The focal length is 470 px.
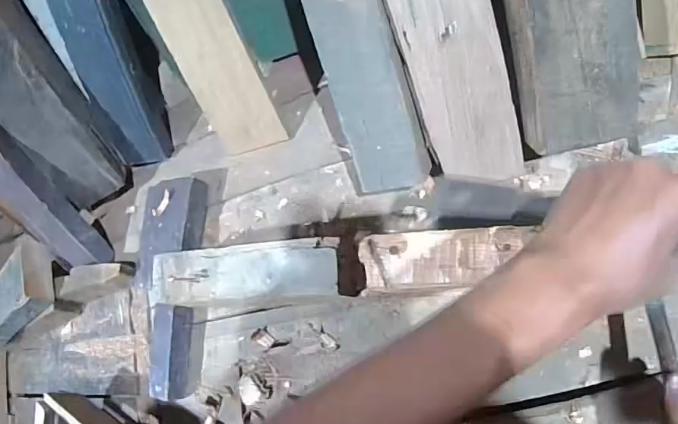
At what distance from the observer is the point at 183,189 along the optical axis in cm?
69.5

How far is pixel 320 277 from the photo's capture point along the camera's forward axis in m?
0.518

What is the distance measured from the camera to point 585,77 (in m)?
0.441

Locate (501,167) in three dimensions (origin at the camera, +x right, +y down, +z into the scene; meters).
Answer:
(0.188, -0.053, 0.521)

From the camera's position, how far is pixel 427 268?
1.563ft

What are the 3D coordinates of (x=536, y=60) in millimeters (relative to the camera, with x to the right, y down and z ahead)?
(200, -161, 437)

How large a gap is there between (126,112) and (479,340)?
679 mm

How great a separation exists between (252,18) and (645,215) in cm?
64.2

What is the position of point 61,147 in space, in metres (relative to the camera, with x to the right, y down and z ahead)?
(-0.458, -0.111, 0.664)

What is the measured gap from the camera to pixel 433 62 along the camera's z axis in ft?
1.493

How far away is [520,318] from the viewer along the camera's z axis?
227 millimetres

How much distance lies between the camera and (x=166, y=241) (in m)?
0.694

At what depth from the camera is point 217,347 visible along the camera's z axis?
0.668 meters

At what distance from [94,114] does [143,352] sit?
0.403 m

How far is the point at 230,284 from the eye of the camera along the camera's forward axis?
563 mm
